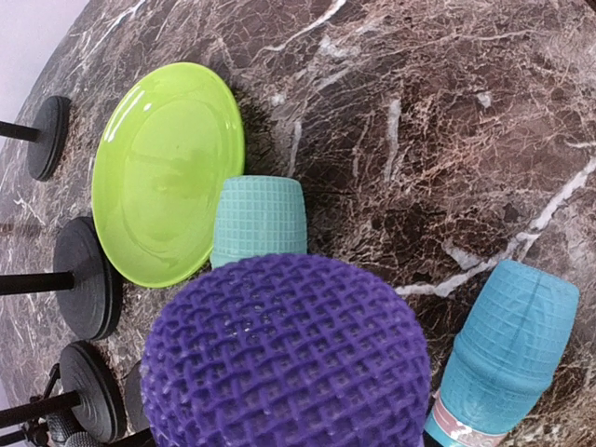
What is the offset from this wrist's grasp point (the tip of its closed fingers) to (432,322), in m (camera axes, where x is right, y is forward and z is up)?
(0.066, 0.040, 0.006)

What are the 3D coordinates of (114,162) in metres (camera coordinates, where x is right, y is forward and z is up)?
(-0.138, 0.223, 0.049)

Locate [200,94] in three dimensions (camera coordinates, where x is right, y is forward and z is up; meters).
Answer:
(-0.057, 0.187, 0.083)

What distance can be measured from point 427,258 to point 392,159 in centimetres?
4.9

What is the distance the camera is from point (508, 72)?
118mm

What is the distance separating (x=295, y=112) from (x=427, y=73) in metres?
0.07

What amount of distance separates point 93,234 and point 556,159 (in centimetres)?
31.0

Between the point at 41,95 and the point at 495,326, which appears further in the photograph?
the point at 41,95

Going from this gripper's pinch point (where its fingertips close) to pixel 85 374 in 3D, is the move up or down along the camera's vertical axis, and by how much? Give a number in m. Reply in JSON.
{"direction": "down", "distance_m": 0.089}

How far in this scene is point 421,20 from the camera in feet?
0.45

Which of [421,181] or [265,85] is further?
[265,85]

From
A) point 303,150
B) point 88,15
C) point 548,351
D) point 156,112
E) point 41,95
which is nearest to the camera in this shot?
point 548,351

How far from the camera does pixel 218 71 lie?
19.4cm

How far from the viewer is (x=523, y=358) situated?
0.263ft

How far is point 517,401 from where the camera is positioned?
0.08 meters

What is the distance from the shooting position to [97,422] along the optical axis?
228 millimetres

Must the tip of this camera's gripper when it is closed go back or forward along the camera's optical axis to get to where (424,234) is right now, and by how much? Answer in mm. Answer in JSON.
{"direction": "forward", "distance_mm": 44}

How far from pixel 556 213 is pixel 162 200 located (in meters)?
0.23

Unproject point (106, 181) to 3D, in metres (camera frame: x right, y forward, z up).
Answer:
(-0.145, 0.223, 0.034)

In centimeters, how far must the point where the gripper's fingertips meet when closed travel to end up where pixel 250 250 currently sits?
5.8

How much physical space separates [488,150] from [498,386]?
10.0cm

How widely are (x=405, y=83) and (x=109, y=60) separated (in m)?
0.29

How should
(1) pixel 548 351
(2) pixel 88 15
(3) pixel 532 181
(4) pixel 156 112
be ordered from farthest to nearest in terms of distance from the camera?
1. (2) pixel 88 15
2. (4) pixel 156 112
3. (3) pixel 532 181
4. (1) pixel 548 351

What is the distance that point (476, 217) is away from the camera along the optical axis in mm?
127

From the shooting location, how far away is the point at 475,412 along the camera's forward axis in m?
0.09

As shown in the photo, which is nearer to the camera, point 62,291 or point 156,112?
point 156,112

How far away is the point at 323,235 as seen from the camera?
15.9 cm
